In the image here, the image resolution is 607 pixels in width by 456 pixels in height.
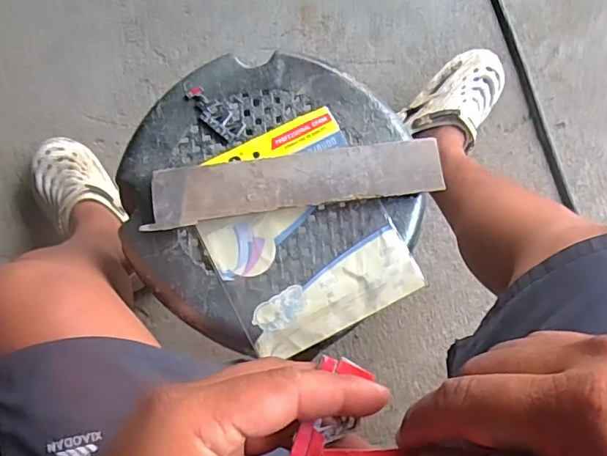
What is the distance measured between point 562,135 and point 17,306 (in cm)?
97.0

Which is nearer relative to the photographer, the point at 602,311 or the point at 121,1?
the point at 602,311

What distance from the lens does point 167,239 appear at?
0.528 metres

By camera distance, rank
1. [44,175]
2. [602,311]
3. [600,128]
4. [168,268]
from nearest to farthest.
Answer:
1. [602,311]
2. [168,268]
3. [44,175]
4. [600,128]

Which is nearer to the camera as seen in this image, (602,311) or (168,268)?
(602,311)

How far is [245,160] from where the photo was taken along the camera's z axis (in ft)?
1.785

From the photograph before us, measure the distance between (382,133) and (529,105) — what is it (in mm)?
601

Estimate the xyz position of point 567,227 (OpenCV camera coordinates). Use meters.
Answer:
(0.268, 0.000, 0.528)

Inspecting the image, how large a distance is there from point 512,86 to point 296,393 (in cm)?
97.8

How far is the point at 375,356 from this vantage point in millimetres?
921

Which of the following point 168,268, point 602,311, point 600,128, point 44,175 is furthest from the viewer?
point 600,128

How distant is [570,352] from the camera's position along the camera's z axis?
201 millimetres

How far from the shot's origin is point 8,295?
401 mm

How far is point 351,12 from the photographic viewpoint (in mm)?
1062

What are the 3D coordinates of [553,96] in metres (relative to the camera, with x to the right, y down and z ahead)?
(0.488, -0.256, 1.016)

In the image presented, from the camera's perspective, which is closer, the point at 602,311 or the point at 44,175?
the point at 602,311

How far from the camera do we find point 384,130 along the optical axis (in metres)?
0.558

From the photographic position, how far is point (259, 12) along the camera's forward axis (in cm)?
107.0

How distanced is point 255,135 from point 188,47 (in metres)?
0.591

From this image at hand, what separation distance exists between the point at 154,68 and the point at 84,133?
0.619ft

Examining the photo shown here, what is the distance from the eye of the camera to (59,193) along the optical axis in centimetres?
90.3

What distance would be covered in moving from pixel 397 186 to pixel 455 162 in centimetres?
31.8

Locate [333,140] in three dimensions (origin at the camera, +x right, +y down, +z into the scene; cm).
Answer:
(3.2, -9.3, 55.3)
